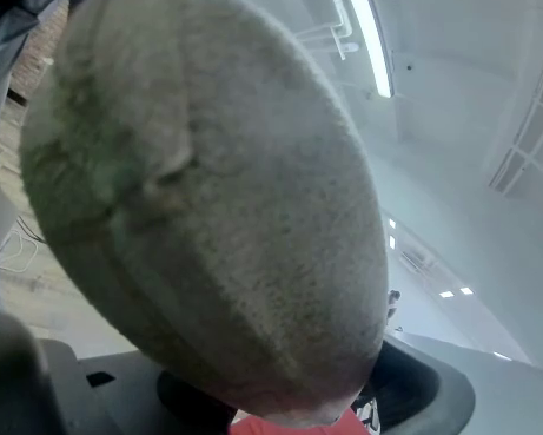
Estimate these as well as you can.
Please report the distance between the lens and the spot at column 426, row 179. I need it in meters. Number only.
2.158
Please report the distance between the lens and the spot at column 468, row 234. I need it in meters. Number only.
1.521
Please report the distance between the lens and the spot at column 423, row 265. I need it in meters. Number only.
5.469
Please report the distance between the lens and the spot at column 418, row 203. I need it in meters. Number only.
2.136
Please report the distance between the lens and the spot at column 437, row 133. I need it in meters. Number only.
1.905
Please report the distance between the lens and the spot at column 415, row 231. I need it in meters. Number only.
2.004
